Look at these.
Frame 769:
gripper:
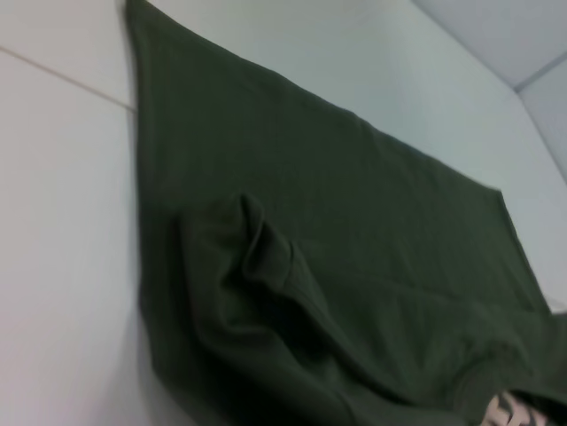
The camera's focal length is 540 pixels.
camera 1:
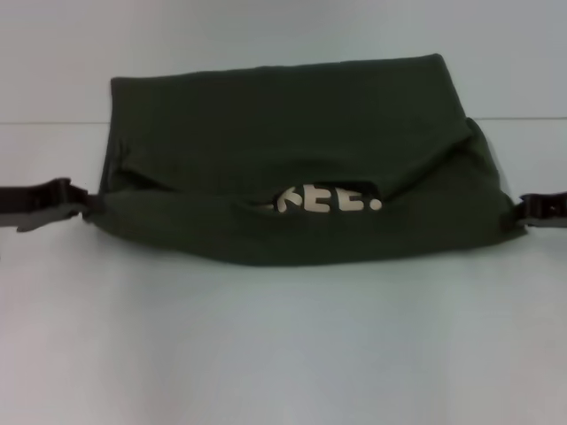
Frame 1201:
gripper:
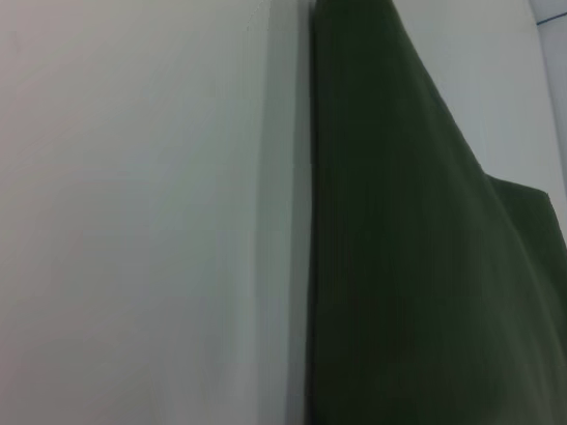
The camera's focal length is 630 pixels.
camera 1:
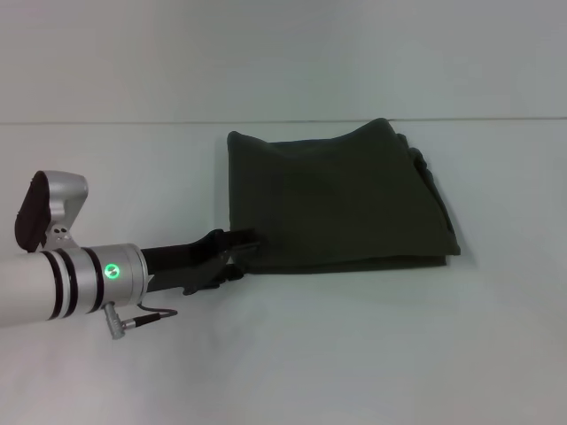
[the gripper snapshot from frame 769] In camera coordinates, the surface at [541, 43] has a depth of 40.4 inches.
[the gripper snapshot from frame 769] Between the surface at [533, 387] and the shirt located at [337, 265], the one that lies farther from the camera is the surface at [533, 387].
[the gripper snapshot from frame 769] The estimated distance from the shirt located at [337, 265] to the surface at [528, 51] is 34.1 inches.
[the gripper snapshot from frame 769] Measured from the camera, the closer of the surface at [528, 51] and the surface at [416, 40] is the surface at [416, 40].
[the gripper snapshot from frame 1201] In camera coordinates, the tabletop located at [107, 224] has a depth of 5.8 inches.
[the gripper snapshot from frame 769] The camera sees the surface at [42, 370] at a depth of 8.6 inches.
